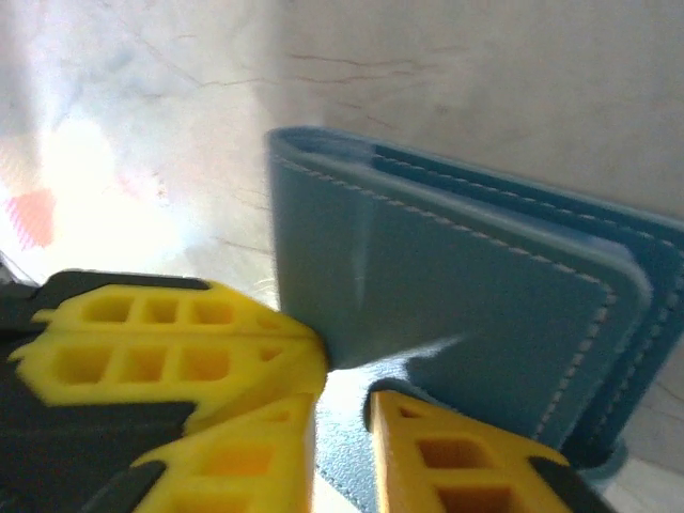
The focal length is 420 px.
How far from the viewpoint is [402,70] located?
0.076m

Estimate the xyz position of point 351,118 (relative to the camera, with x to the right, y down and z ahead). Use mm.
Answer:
(3, -29, 88)

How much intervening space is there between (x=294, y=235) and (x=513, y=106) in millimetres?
52

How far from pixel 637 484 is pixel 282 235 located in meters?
0.090

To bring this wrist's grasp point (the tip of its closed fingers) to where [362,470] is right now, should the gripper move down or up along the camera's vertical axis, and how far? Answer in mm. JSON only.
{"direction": "down", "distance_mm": 25}

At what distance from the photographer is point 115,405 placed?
0.076 meters

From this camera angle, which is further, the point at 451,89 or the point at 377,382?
the point at 377,382

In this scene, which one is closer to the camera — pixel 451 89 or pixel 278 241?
pixel 451 89

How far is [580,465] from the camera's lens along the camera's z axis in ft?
0.237

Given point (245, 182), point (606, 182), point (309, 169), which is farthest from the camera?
point (245, 182)

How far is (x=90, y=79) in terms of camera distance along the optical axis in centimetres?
15.4

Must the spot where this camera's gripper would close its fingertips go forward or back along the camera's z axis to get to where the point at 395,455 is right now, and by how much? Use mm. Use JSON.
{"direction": "back", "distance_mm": 28}

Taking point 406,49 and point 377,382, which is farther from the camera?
point 377,382

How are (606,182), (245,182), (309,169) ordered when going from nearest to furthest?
(606,182), (309,169), (245,182)

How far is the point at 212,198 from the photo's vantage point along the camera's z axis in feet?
0.445

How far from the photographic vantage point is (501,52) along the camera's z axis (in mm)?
65

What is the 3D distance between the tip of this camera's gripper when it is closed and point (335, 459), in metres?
0.043

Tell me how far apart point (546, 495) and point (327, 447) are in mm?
84

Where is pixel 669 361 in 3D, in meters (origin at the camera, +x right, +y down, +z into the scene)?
(0.055, 0.017, 0.068)

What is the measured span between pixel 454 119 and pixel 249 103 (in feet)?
0.181

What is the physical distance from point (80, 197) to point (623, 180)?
0.758ft

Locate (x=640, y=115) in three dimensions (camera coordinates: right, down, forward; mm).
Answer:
(42, -20, 57)

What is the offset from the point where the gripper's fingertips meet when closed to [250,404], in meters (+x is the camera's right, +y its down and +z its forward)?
(-0.019, -0.005, -0.006)

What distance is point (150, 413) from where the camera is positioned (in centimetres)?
7.7

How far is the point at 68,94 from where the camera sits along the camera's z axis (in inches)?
6.71

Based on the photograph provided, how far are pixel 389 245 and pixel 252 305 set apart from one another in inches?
1.97

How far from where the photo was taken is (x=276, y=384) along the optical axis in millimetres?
92
